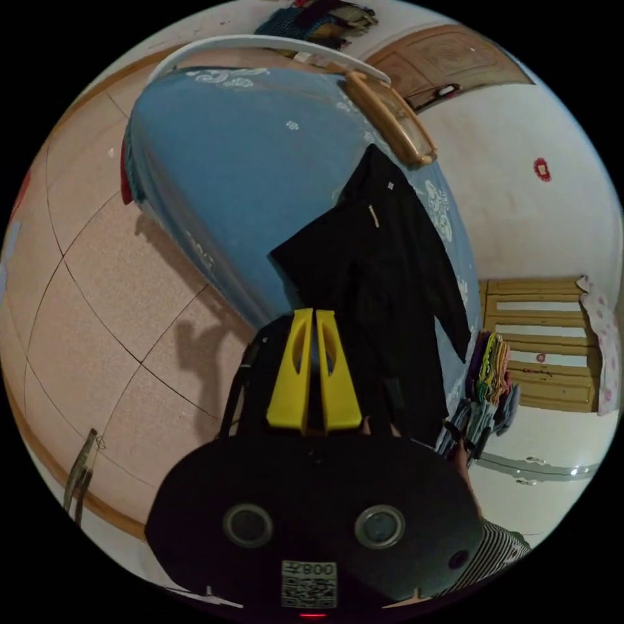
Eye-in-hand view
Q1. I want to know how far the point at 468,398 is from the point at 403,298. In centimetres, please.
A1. About 122 cm, straight-line.

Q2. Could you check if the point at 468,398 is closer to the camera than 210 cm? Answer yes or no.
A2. yes

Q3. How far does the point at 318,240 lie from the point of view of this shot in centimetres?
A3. Roughly 27 cm.

